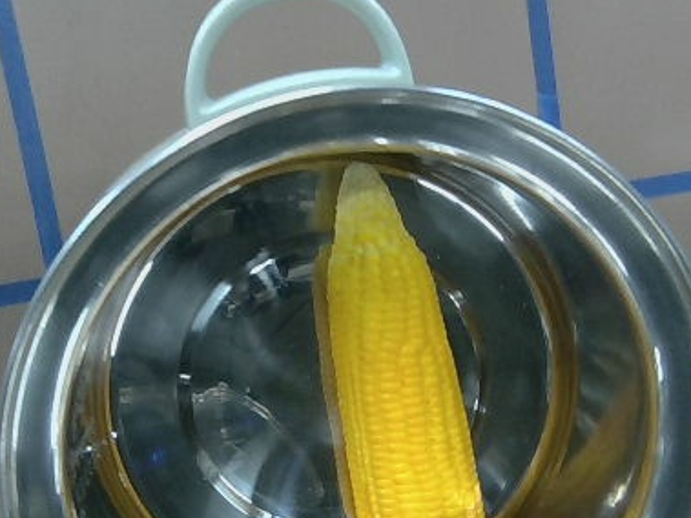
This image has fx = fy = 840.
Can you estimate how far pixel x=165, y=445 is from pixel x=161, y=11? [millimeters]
~188 mm
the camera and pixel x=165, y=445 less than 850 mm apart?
yes
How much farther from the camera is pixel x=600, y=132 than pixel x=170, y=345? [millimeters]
~59 mm
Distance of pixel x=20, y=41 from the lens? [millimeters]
~360 mm
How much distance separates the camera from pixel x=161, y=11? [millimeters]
~368 mm
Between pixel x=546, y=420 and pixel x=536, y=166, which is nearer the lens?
pixel x=536, y=166
